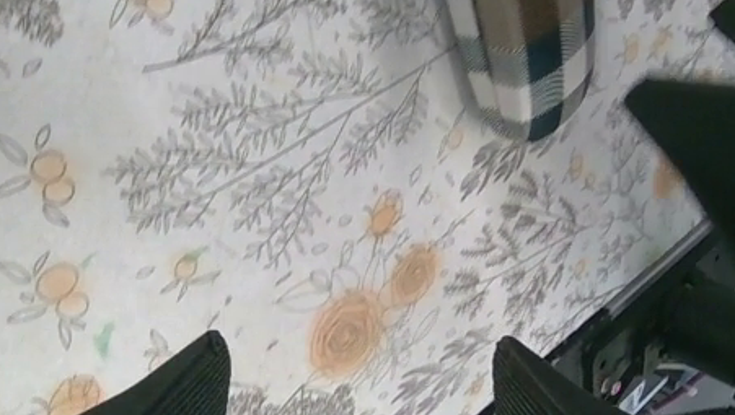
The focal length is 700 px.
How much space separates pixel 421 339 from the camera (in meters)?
0.337

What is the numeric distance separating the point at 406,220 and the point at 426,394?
0.333 ft

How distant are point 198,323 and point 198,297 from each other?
0.010 m

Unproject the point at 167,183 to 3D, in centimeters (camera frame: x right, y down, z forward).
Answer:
(-6.5, -0.8, 23.0)

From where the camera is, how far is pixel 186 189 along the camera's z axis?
235mm

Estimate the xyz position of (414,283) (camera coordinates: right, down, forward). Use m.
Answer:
(0.022, 0.036, 0.323)

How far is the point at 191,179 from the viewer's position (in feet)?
0.771

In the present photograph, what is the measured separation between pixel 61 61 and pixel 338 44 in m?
0.097

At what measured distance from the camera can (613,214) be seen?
418mm

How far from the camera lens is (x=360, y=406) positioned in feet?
1.059

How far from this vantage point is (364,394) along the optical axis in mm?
323

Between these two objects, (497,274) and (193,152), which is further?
(497,274)

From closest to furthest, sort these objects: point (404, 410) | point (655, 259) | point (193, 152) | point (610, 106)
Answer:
point (193, 152)
point (404, 410)
point (610, 106)
point (655, 259)

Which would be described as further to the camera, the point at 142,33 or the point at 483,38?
the point at 483,38

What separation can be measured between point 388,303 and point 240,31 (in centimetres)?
14.0

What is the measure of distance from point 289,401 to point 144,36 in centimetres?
15.9

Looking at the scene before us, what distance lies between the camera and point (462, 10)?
268mm

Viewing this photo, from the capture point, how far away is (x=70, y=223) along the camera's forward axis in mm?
213

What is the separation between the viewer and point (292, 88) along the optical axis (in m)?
0.250

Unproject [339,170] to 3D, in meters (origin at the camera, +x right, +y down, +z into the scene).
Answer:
(-0.011, -0.014, 0.274)

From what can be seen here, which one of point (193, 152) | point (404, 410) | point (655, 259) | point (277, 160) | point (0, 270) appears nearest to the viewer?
point (0, 270)

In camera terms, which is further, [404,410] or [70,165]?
[404,410]

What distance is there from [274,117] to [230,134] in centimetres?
1.8
